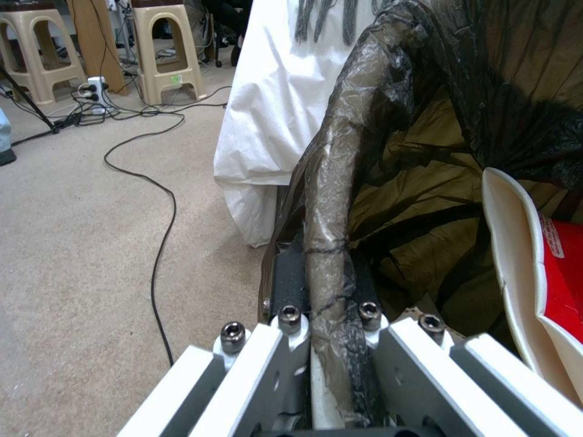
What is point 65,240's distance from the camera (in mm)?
795

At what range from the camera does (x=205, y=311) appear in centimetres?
61.9

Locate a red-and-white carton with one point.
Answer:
[546,267]

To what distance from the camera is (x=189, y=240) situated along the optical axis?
0.79 metres

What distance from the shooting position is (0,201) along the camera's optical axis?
93.7 cm

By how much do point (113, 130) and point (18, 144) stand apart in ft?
1.16

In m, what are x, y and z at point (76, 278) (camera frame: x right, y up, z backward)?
(-0.506, -0.108, -0.688)

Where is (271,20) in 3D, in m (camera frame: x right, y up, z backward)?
(-0.035, 0.255, -0.508)

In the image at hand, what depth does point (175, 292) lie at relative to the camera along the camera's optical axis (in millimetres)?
656

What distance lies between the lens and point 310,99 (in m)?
0.51

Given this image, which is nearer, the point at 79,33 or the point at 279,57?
the point at 279,57

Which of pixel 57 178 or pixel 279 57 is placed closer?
pixel 279 57

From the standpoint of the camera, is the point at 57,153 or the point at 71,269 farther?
the point at 57,153

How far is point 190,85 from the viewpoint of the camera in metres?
1.76

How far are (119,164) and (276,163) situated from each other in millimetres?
841

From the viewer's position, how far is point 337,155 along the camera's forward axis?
12.1cm

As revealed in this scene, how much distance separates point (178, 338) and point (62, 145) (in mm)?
1080

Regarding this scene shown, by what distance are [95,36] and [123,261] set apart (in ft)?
5.15
